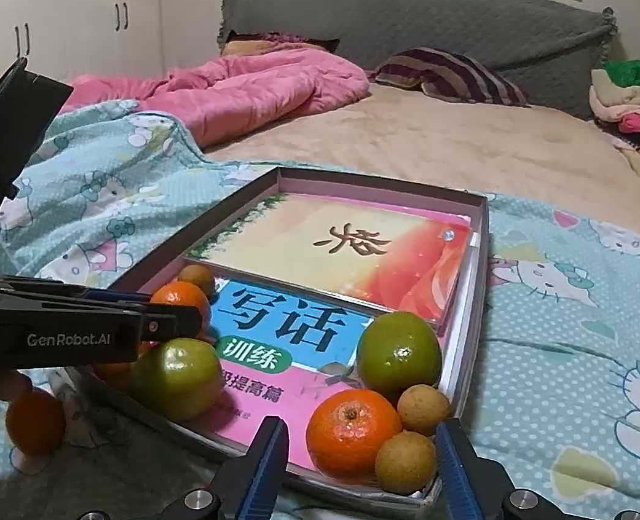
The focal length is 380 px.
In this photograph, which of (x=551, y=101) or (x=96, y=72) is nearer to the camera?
(x=551, y=101)

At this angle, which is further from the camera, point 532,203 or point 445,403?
point 532,203

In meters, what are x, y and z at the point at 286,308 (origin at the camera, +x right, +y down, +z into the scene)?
(-0.022, 0.031, 0.249)

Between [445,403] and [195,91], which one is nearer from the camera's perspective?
[445,403]

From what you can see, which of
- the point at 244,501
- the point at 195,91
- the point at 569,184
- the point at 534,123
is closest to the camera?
the point at 244,501

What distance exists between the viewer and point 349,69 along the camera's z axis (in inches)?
49.21

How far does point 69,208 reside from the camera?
1.288 feet

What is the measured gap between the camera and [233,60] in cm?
132.7

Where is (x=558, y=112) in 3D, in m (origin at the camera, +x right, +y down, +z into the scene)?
(1.016, -0.717, 1.366)

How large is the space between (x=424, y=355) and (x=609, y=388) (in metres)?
0.125

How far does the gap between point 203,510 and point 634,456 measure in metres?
0.187

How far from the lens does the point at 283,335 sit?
226 millimetres

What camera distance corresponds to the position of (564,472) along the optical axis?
0.126m

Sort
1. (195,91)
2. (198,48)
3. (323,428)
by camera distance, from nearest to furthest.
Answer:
(323,428) → (195,91) → (198,48)

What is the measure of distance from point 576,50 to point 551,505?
2039 mm

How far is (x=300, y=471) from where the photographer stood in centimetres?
14.8

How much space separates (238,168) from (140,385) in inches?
15.35

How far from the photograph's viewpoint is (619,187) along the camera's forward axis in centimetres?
51.8

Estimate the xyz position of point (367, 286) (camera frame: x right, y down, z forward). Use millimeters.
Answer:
(32, 17, 251)

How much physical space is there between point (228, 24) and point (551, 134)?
2006mm

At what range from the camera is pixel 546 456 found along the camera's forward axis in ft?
0.442

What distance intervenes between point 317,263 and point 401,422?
153 millimetres

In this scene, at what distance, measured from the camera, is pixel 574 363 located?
0.186 meters
